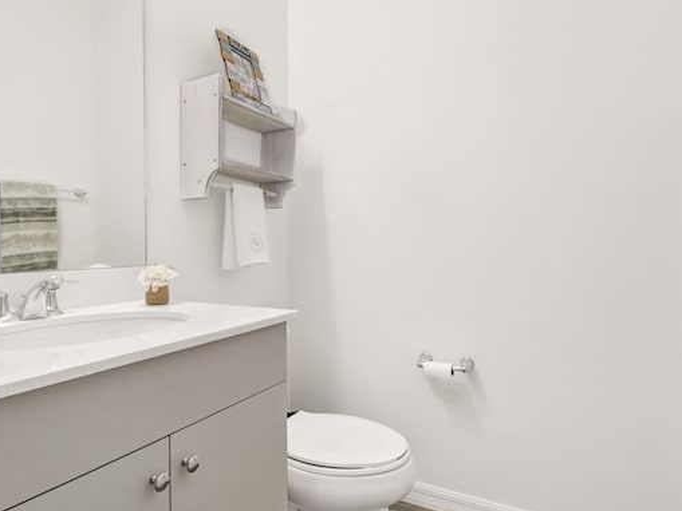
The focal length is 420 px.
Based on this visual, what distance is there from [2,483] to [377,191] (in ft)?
4.97

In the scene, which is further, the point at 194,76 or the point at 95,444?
the point at 194,76

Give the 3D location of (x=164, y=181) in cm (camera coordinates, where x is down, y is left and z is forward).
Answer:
(-25, 58, 141)

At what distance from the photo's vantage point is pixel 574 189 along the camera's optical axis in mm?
1456

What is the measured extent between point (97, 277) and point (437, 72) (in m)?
1.42

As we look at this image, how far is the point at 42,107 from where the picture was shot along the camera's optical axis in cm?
112

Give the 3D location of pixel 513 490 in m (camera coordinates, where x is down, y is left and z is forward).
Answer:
(0.88, -0.64, 1.55)

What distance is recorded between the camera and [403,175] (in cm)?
176

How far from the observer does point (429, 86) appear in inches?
67.3

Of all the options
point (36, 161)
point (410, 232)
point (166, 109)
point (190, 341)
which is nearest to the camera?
point (190, 341)

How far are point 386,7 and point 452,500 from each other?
2.04m

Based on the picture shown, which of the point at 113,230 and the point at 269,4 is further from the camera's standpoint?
the point at 269,4

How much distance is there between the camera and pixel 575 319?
1.45 meters

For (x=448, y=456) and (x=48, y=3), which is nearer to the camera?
(x=48, y=3)

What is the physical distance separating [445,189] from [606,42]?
0.70 metres

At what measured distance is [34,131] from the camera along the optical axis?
1101 mm

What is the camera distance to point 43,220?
1117 mm

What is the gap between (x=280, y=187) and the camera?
5.83 ft

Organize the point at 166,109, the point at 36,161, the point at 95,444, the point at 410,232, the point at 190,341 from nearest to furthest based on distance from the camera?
1. the point at 95,444
2. the point at 190,341
3. the point at 36,161
4. the point at 166,109
5. the point at 410,232

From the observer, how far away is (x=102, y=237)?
1.24m

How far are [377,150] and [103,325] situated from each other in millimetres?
1233

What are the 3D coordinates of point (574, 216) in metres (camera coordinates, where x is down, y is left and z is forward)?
(-0.14, -0.81, 1.46)

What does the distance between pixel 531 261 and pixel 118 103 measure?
4.79 feet
